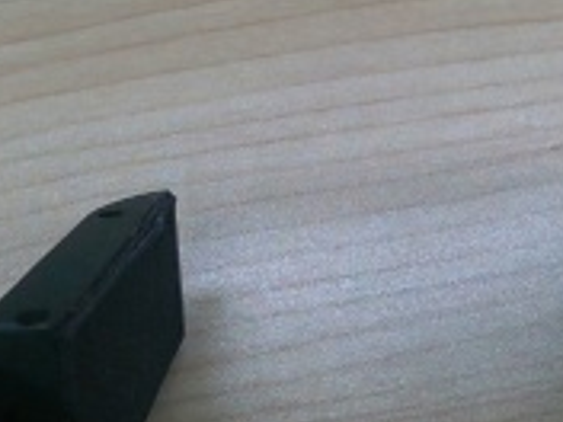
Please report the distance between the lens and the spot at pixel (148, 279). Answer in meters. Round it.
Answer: About 0.08 meters from the camera.
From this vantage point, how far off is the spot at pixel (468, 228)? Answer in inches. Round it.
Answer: Estimated at 4 inches.
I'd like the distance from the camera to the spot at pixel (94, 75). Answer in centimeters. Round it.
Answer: About 13 centimeters.
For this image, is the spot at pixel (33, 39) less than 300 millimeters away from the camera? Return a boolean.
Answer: True
